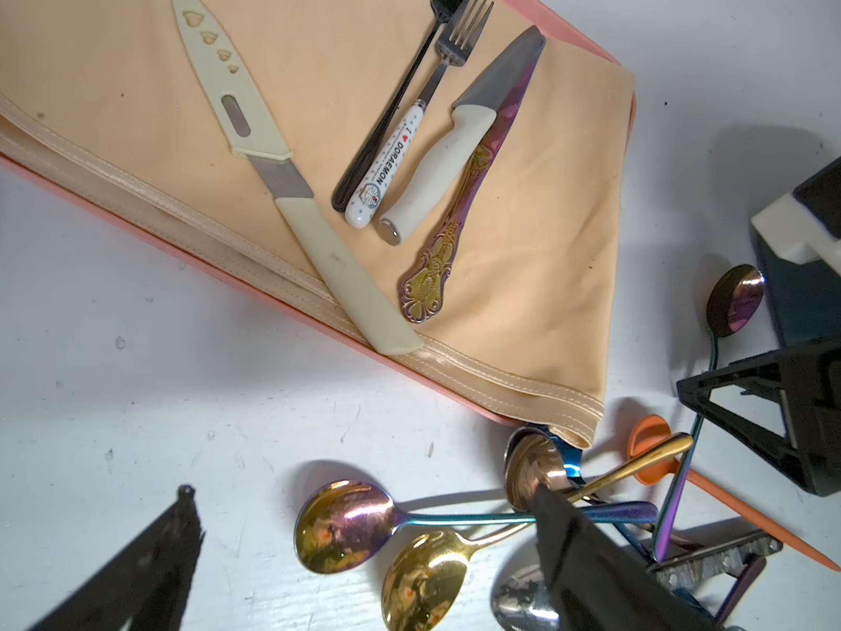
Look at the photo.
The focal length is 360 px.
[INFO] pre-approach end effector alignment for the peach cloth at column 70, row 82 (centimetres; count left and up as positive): 15.0, 10.3
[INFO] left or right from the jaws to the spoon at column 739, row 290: right
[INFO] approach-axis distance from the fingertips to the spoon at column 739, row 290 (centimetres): 17.0
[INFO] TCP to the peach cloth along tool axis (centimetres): 14.5
